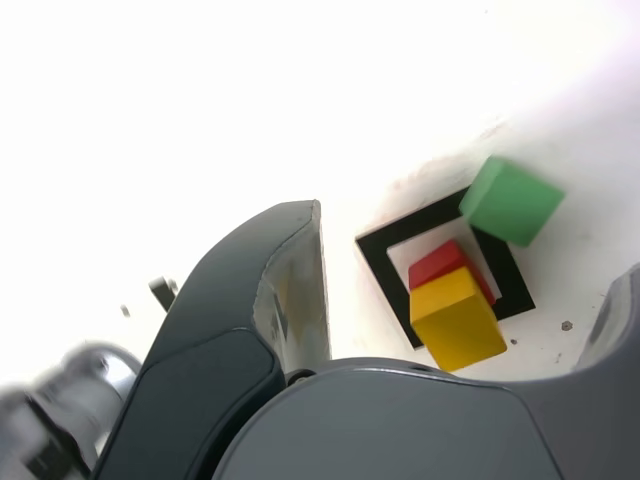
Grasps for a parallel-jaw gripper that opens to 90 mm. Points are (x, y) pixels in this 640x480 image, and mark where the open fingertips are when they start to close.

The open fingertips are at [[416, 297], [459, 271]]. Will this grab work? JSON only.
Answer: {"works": false, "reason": "too_narrow"}

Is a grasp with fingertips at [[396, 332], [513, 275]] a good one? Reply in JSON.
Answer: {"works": true}

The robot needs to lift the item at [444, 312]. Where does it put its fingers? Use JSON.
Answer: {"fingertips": [[408, 327], [500, 284]]}

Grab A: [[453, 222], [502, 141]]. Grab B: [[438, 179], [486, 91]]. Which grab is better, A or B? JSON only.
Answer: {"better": "A", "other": "misses"}

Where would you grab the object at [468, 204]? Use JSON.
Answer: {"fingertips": [[458, 222], [529, 155]]}

